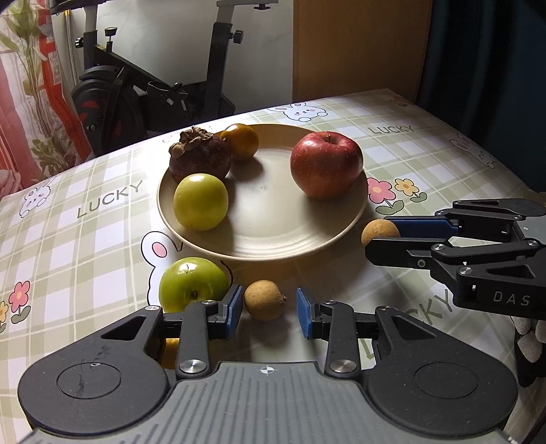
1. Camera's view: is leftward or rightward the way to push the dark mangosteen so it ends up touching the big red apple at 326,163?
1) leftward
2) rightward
2
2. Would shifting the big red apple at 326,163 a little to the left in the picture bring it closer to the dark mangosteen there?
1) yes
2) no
1
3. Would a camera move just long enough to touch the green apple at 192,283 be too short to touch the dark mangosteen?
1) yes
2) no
1
